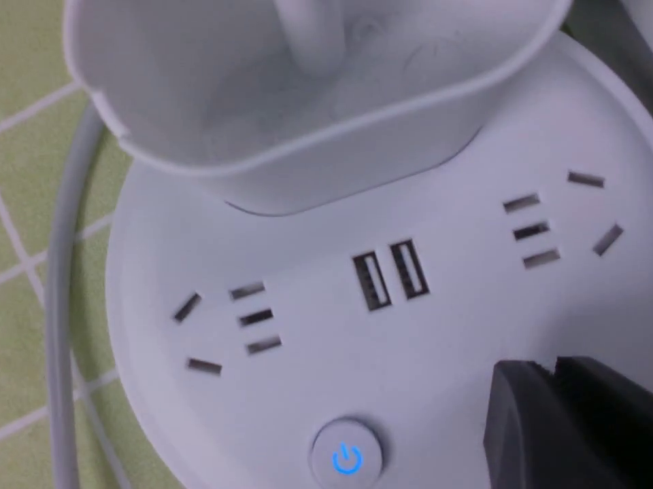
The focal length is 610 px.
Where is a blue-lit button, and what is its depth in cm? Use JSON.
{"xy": [345, 452], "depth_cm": 13.1}
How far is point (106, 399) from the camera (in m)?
0.169
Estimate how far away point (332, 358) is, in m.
0.134
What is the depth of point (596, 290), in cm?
12.9
